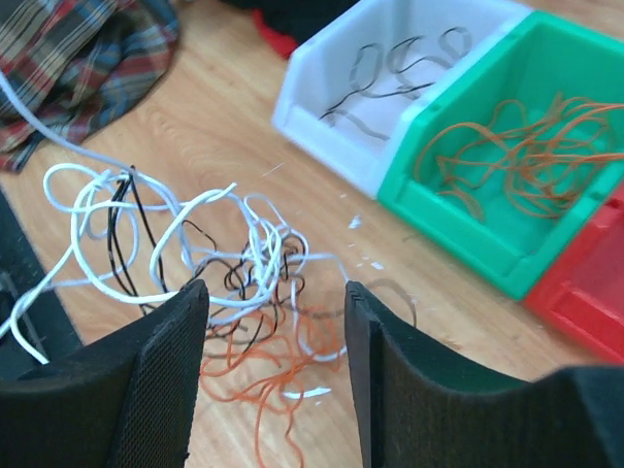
gripper approach distance the white bin at 413,35: 33.7cm
the cloth at 81,43 distance from viewpoint: 43.2cm
the white bin at 413,35 side relative to gripper (left/right): right
fingertip-to-cloth at 81,43 lateral offset: 20.5cm to the left
